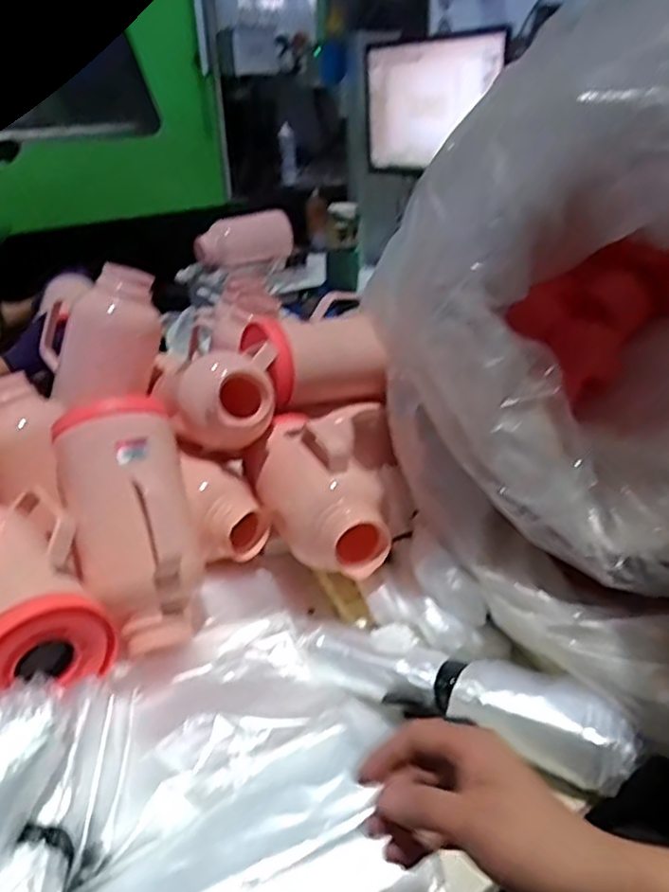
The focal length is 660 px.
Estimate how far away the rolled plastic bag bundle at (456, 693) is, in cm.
65.2
